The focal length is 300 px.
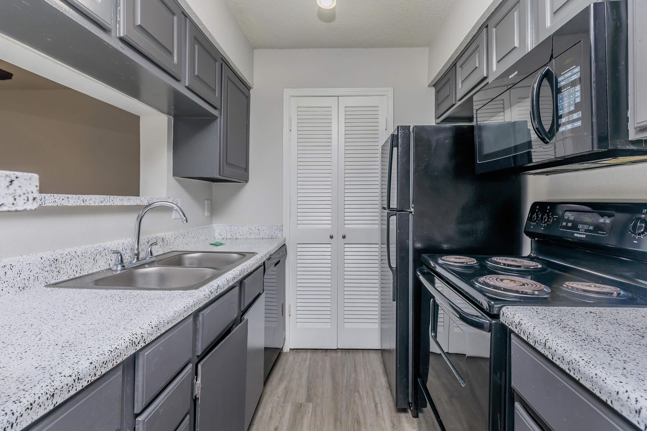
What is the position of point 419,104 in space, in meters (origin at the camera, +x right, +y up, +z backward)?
(0.80, 0.93, -2.49)

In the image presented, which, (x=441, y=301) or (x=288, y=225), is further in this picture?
(x=288, y=225)

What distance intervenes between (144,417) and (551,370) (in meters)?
0.91

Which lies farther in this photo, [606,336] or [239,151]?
[239,151]

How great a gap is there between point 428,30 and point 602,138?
1891 millimetres

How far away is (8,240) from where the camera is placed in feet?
3.18

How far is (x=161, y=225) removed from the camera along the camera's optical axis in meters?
1.82

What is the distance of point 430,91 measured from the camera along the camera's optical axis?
2490mm

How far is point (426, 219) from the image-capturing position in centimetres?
161

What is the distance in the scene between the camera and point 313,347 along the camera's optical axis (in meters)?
2.49

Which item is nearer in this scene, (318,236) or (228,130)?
(228,130)

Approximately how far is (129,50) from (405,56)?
6.91 ft

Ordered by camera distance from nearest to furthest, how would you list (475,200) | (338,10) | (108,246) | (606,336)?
1. (606,336)
2. (108,246)
3. (475,200)
4. (338,10)

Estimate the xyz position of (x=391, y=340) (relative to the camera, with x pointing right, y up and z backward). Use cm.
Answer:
(42, -78, -185)

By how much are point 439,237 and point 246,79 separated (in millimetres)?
1867

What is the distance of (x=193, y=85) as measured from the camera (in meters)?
1.53

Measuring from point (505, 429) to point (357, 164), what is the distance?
6.45ft

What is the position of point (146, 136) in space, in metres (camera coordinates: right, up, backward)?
(-1.07, 0.48, -1.81)

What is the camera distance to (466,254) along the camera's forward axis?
5.19 ft

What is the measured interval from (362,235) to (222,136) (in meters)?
1.31

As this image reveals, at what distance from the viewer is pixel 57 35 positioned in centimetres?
96

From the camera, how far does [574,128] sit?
33.3 inches

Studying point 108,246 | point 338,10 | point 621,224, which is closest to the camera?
point 621,224
